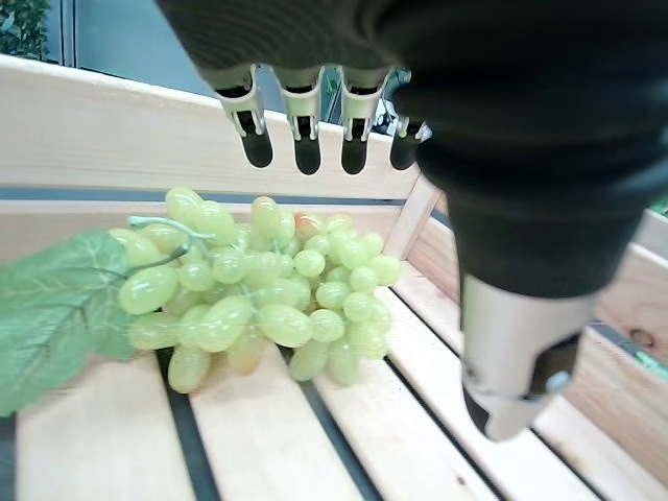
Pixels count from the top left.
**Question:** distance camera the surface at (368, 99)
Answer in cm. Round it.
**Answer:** 14 cm from the camera.

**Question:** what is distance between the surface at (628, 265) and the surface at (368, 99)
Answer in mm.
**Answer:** That's roughly 284 mm.

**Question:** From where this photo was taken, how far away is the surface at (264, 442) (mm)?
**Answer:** The camera is 184 mm from the surface at (264, 442).

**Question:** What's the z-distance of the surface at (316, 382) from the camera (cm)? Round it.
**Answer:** That's 23 cm.

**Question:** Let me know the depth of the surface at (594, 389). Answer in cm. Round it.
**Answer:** About 30 cm.

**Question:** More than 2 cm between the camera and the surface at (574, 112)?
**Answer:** yes

